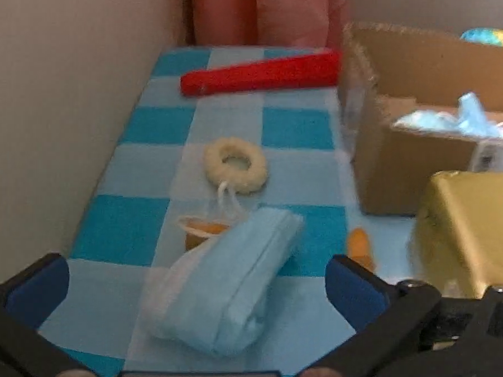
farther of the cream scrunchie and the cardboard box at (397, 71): The cardboard box.
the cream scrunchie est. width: 4.1 cm.
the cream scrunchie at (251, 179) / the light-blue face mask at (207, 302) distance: 11.0 cm.
